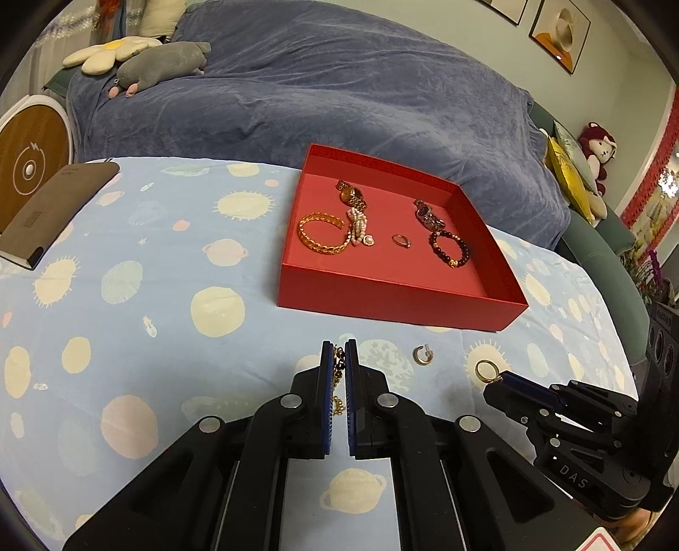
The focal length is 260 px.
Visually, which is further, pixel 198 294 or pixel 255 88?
pixel 255 88

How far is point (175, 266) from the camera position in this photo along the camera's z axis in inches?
7.90

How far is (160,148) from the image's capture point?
2.014ft

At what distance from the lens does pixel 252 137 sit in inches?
25.83

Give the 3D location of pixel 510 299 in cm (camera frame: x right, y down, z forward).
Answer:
(18.5, 1.6, 24.4)

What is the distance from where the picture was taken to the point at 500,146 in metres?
0.95

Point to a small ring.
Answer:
[401, 240]

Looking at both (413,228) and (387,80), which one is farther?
(387,80)

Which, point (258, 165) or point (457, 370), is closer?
point (457, 370)

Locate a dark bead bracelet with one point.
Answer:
(451,248)

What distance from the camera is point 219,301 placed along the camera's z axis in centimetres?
19.4

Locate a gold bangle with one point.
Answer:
(321,233)

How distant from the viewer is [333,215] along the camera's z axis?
1.002 ft

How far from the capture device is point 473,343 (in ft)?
0.78

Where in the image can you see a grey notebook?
(51, 212)

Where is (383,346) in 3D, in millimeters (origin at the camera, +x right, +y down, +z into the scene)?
(35, 50, 210)

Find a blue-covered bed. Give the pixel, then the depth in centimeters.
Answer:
(318, 85), 81.9 centimeters

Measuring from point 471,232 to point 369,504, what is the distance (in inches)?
13.29

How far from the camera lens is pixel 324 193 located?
332mm

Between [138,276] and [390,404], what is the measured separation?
0.744 ft

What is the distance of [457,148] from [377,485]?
977 mm

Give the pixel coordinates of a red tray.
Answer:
(395, 297)

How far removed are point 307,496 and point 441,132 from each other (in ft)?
3.55
